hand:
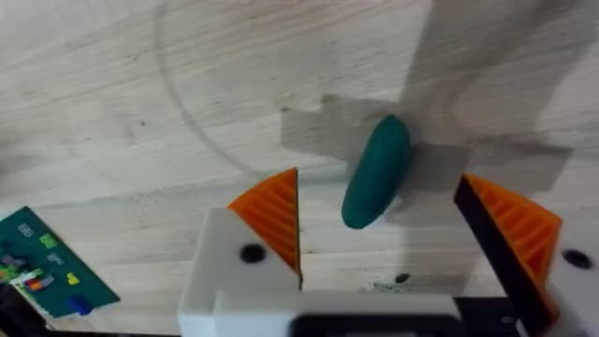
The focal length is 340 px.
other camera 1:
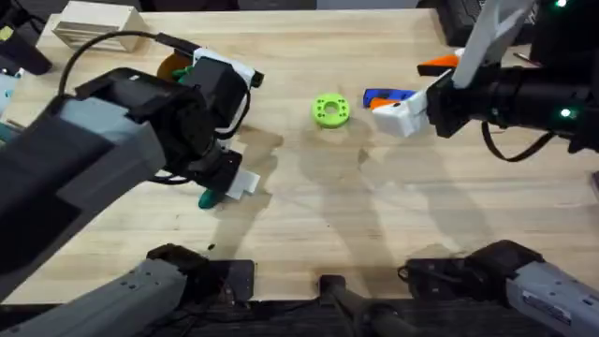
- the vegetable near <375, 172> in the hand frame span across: 3.1 cm
